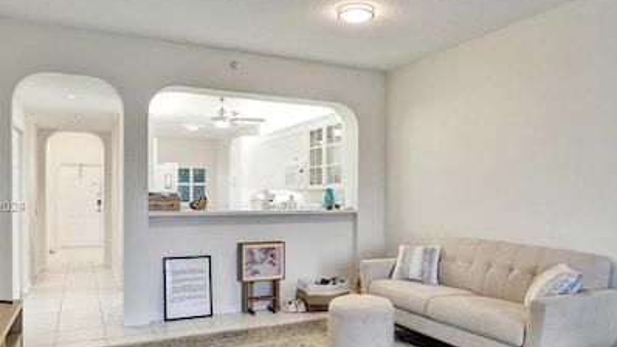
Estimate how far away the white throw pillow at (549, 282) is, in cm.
304.5
